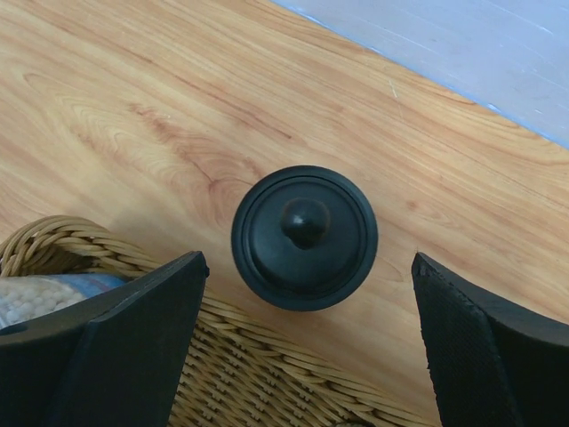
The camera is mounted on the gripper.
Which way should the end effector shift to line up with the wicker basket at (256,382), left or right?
left
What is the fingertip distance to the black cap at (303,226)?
1.2 inches
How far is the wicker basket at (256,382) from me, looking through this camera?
9.5 inches
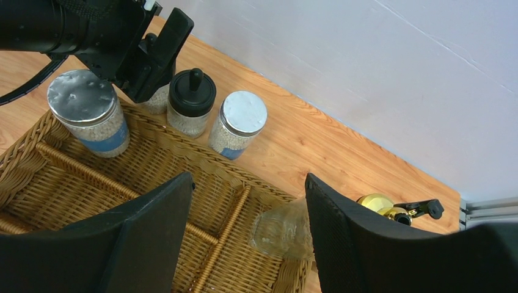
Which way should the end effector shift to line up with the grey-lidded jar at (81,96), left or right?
left
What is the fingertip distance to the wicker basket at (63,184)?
12.9 inches
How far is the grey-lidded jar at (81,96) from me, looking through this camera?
9.9 inches
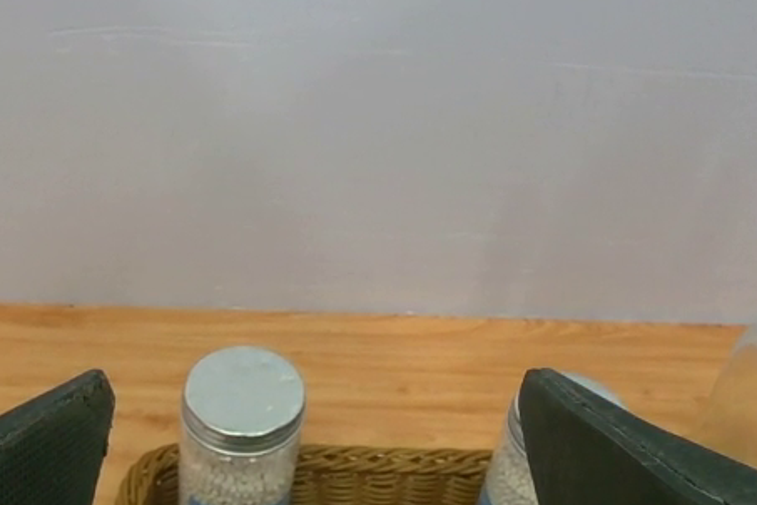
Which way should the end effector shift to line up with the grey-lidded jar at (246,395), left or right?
left
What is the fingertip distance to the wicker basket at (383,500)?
12.9 inches
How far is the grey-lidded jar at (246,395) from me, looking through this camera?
13.1 inches
